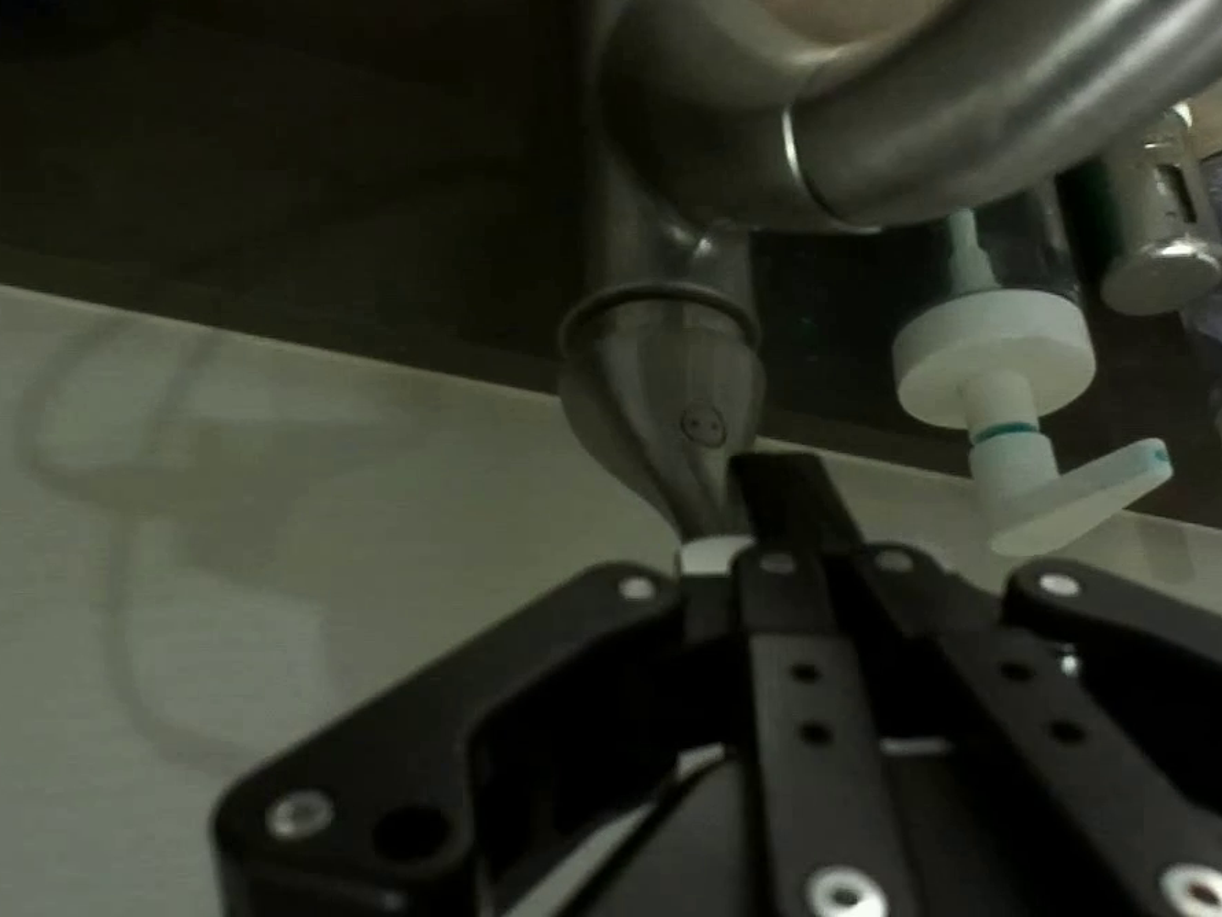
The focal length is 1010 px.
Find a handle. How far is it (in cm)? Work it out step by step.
Position in the image: (1049, 507)
Endpoints: (985, 502), (1169, 458)
Size in pixels = sqrt((1169 - 985)^2 + (502 - 458)^2) = 189 px
Actual size: about 5.2 cm
Depth = focal length * actual size / size in pixels = 1010 * 5.2 / 189 = 27.8 cm
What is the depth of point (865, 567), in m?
0.126
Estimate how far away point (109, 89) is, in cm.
31.8
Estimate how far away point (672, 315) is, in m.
0.231
